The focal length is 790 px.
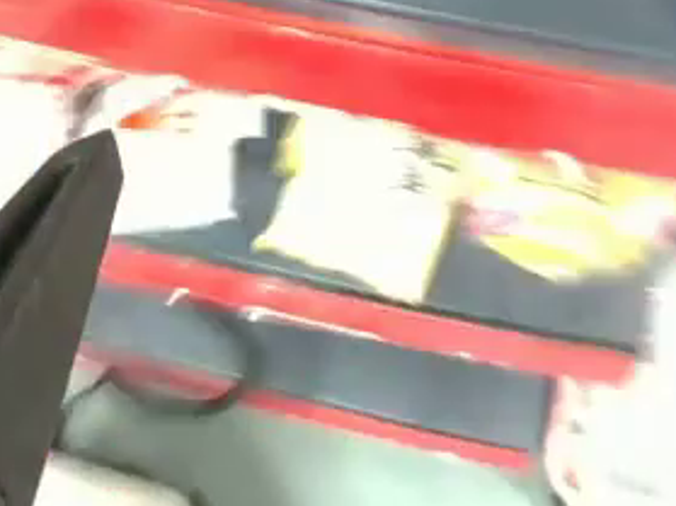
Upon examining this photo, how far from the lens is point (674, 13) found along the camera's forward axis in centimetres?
27.3

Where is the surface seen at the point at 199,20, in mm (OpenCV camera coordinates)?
(-51, -85, 284)

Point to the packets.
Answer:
(364, 199)

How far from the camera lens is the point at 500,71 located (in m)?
0.28

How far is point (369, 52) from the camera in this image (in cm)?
27.9

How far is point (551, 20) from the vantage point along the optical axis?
273 millimetres

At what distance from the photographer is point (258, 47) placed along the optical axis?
288 mm

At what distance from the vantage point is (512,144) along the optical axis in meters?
0.30

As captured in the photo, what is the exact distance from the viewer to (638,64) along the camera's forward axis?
26.9 centimetres

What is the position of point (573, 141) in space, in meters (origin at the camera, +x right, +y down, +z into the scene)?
(0.089, -0.042, 0.296)

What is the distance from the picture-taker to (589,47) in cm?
27.1
